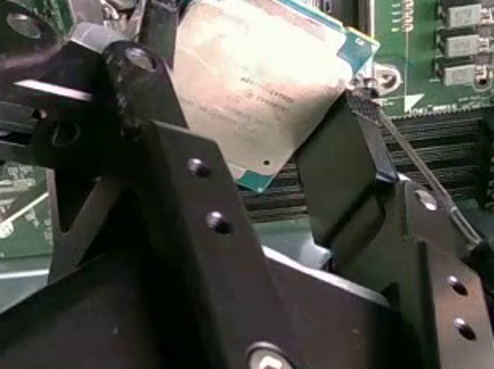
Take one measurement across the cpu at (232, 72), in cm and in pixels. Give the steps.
True size ≈ 4.0 cm
Edges: (175, 42), (322, 119)
Size in pixels = √((322 − 175)² + (119 − 42)²) = 166 px
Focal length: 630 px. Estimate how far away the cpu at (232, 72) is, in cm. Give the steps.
Distance from the camera = focal length × true size / size in pixels = 630 × 4.0 / 166 = 15.2 cm
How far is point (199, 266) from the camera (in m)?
0.072
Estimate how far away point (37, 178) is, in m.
0.231
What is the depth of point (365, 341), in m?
0.084
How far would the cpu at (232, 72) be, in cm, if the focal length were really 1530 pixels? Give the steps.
Distance from the camera = focal length × true size / size in pixels = 1530 × 4.0 / 166 = 36.9 cm
